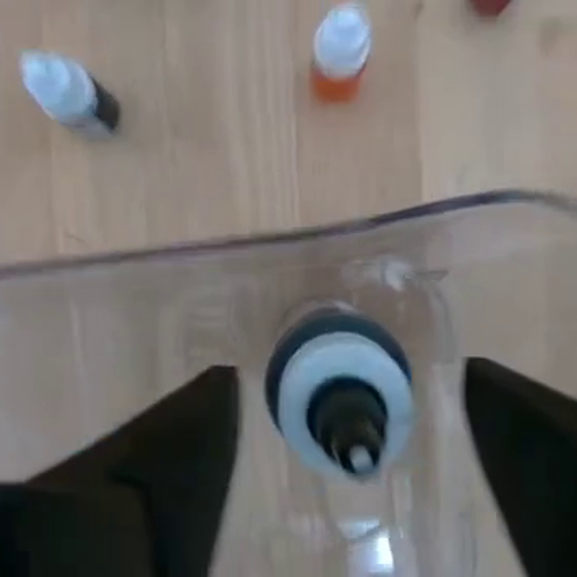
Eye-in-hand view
Could you tell me how far to the left or right the white-capped bottle at (72, 98) is from the fingers?

left by 3.2 inches

In the wrist camera's image, what's the vertical gap between the white-capped bottle at (72, 98) and the gripper's pointing direction?

up by 2.1 inches

how far forward along the gripper's axis is the white-capped bottle at (72, 98) relative to the finger tips

~2.9 inches

